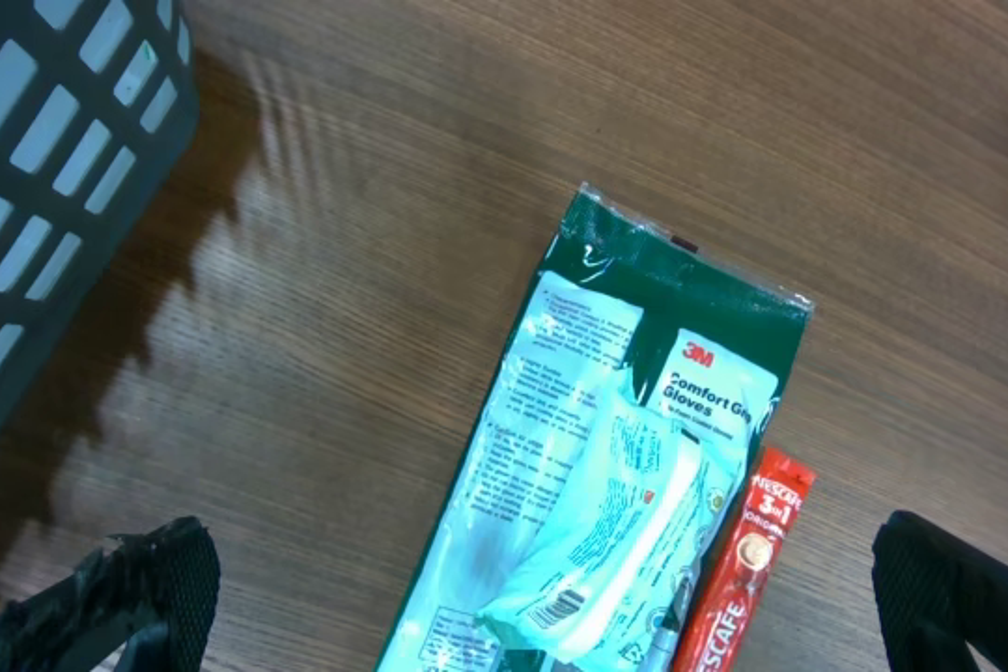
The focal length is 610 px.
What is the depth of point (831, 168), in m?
0.345
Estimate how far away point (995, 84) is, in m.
0.376
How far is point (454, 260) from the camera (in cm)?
29.6
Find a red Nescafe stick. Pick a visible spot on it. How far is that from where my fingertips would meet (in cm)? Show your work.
Where the fingertips would meet: at (553, 551), depth ≈ 9.5 cm
Red Nescafe stick: at (779, 484), depth ≈ 30.3 cm
Ahead = object depth - fingertip depth = 30.3 - 9.5 = 20.8 cm
Right of the fingertips ≈ 11.1 cm
Down from the fingertips ≈ 4.0 cm
Straight-line distance = √(ahead² + right² + down²) = √(20.8² + 11.1² + 4.0²) = 23.9 cm
